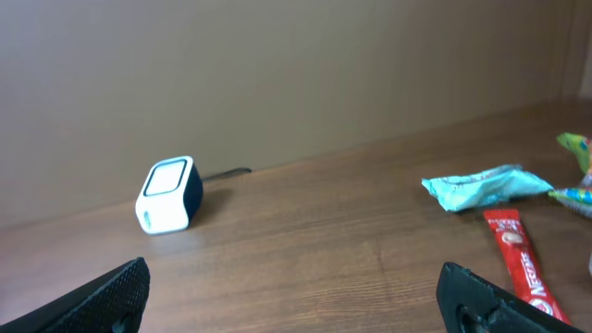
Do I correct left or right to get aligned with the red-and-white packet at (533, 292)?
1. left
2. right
2.
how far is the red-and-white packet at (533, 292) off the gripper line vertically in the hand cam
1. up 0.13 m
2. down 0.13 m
2.
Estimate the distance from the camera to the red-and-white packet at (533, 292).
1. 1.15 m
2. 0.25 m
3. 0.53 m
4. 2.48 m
2.
